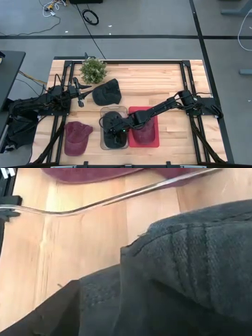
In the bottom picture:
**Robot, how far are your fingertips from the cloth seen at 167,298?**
2.9 centimetres

